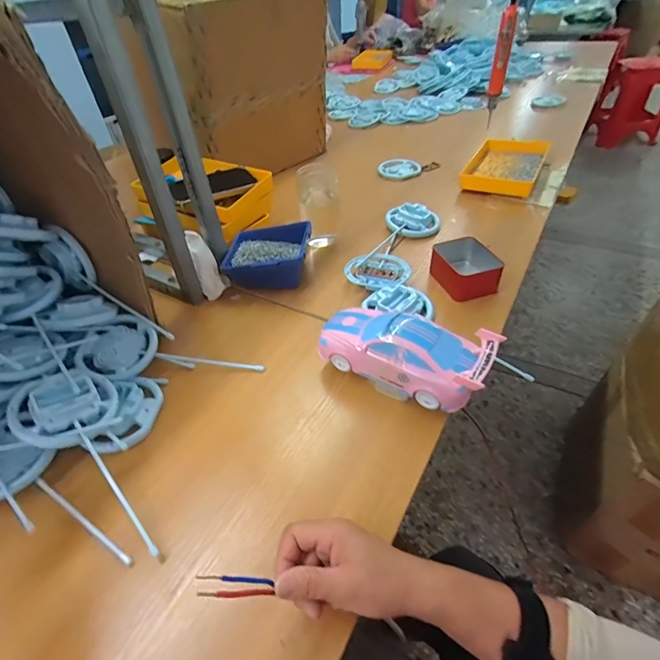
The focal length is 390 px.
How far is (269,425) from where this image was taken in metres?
0.48

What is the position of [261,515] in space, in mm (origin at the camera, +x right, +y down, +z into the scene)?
(-72, 192, 408)

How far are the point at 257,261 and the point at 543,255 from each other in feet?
4.52

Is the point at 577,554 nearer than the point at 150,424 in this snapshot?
No

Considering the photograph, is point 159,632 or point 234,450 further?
point 234,450

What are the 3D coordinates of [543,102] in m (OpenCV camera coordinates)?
(0.552, -0.590, 1.035)

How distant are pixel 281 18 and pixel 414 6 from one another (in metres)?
1.81

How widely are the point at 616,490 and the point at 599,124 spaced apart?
1.54m

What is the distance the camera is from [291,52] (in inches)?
32.14

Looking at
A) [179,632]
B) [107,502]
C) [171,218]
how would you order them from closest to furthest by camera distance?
1. [179,632]
2. [107,502]
3. [171,218]

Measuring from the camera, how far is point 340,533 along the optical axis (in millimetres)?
317

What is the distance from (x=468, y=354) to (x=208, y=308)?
41.9cm

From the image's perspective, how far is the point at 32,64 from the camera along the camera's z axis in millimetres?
353

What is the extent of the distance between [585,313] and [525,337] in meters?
0.22

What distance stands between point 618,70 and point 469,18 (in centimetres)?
58.1

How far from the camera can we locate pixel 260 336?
57.9 cm

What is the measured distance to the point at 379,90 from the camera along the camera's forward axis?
1.38 meters

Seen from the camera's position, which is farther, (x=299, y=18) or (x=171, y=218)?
(x=299, y=18)

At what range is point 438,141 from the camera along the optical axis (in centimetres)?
111.2

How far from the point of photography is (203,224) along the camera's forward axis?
1.993 feet

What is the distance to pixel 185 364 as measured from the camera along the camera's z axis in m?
0.54

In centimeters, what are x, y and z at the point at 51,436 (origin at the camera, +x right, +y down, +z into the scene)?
(-30.0, 11.4, 41.4)

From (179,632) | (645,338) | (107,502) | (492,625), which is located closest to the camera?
(492,625)
